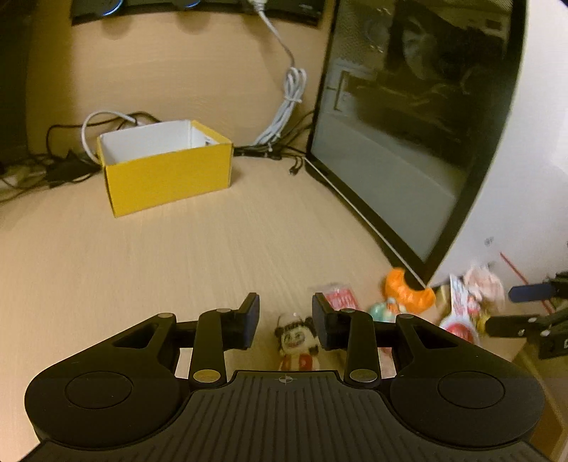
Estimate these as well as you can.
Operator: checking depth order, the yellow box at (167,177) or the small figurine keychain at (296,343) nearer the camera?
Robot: small figurine keychain
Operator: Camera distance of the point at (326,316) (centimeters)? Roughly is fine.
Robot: 10
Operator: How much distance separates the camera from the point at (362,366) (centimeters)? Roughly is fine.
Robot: 6
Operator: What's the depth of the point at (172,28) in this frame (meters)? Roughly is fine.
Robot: 0.30
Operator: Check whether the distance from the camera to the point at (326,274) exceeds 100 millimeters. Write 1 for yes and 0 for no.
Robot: 1
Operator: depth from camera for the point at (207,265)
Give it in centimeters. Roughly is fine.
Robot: 25
